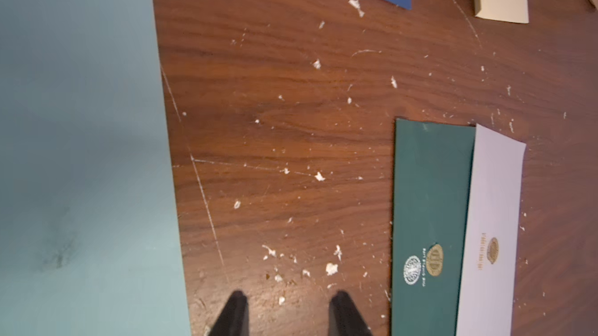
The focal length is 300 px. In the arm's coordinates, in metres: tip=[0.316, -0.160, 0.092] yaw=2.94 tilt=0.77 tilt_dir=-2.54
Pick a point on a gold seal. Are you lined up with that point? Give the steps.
Gold seal: pixel (435, 253)
Where the gripper would land if lowered vertically: (210, 240)
Error right in the picture ~ 0.197 m
Error up in the picture ~ -0.040 m
Picture right, in the arm's axes = (cos(yaw), sin(yaw)) = (cos(2.94), sin(2.94)) = (-0.980, 0.200)
Picture up, in the arm's axes = (-sin(yaw), cos(yaw)) = (-0.200, -0.980)
Move = error right * picture right + error up * picture up = 0.197 * (-0.980, 0.200) + (-0.040) * (-0.200, -0.980) = (-0.185, 0.079) m
Target = tip + move = (0.316, -0.160) + (-0.185, 0.079) = (0.131, -0.081) m
Distance to move = sqrt((-0.185)**2 + 0.079**2) = 0.201 m
Lined up (within 0.02 m)? 0.201 >= 0.02, so no
